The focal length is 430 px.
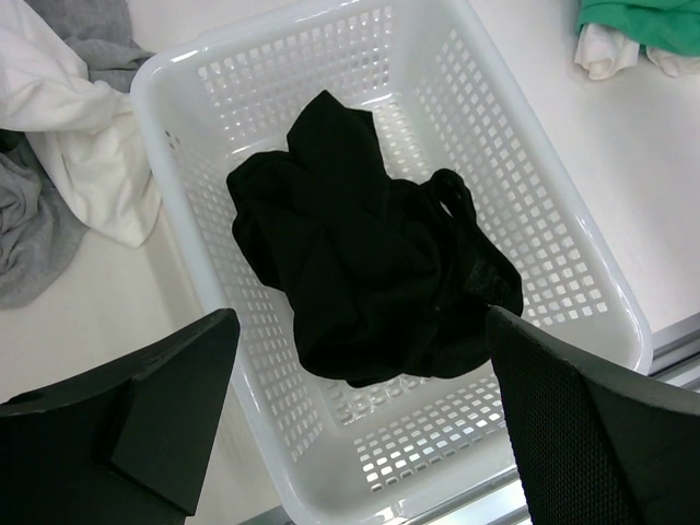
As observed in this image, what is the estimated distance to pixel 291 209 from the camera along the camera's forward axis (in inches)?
12.59

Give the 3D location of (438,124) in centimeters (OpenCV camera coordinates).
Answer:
(7.5, -12.7, 38.9)

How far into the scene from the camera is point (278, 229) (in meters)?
0.307

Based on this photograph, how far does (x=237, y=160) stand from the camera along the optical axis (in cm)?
39.3

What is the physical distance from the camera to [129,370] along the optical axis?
0.298 feet

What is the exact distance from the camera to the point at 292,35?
0.324 meters

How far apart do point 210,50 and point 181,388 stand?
0.282 m

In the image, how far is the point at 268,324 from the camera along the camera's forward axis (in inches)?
13.12

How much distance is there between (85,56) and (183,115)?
0.123 metres

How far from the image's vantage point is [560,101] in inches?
17.15

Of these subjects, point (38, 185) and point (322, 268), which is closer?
point (322, 268)

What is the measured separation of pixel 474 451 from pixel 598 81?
0.399 m

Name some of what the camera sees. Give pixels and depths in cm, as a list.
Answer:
- basket (613, 317): 29.3 cm

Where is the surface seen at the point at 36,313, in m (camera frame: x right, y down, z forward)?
(-0.271, 0.043, 0.358)

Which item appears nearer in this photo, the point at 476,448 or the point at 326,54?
the point at 476,448

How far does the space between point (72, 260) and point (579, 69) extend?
52.7 cm

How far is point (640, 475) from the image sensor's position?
6.7 cm

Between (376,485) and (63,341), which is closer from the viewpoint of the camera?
(376,485)
